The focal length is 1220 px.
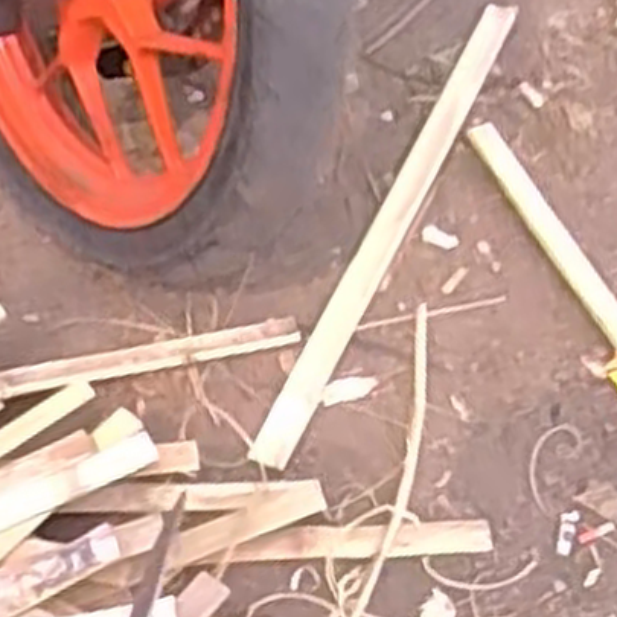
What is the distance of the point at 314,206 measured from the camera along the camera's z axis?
107.8cm

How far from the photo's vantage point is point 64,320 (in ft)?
3.318

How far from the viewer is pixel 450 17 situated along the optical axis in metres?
1.232

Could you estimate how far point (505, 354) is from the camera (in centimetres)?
98.5

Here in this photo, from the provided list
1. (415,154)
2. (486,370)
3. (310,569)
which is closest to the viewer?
(310,569)

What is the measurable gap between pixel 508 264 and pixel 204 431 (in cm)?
29.8

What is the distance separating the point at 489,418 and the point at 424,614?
174 millimetres

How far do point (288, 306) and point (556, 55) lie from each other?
0.395 metres

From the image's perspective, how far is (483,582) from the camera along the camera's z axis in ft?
2.827

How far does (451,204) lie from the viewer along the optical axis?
3.550ft

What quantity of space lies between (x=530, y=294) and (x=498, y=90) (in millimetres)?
242

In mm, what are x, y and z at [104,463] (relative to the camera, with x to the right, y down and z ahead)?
(-144, 109, 853)

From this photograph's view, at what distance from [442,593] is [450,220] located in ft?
1.157

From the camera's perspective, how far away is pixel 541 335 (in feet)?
3.266

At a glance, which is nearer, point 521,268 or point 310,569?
point 310,569

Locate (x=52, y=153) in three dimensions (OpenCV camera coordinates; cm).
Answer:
(-20.8, -12.5, 100.7)

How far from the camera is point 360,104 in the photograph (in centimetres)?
115.0

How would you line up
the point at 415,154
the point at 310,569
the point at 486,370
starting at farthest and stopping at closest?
the point at 415,154 → the point at 486,370 → the point at 310,569

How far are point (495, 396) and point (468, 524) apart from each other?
0.379 feet

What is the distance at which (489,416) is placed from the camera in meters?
0.945

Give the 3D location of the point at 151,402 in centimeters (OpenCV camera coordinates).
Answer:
(-12.3, 7.4, 95.6)
